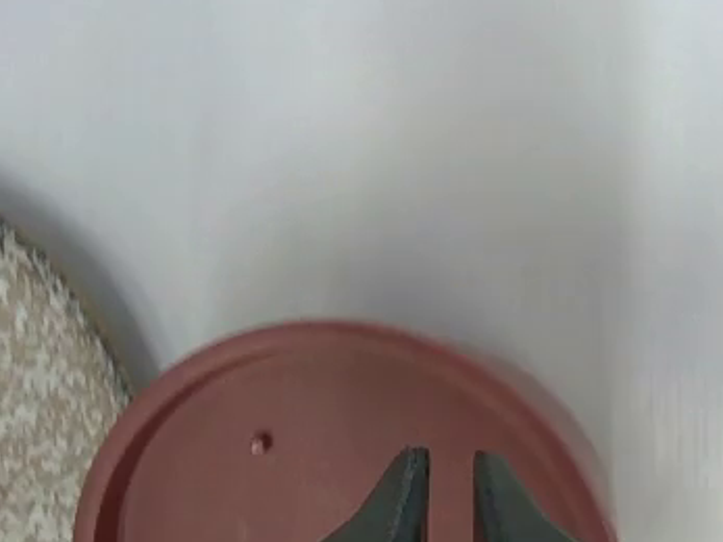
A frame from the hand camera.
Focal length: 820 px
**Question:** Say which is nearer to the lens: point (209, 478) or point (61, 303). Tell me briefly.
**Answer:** Going with point (209, 478).

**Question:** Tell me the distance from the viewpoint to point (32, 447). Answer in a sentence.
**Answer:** The depth is 34.3 cm.

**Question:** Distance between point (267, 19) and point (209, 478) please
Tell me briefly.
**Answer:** 18.5 cm or so.

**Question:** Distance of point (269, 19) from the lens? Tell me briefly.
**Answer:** Approximately 32.7 cm.

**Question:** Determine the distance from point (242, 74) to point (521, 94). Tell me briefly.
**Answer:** Close to 10.8 cm.

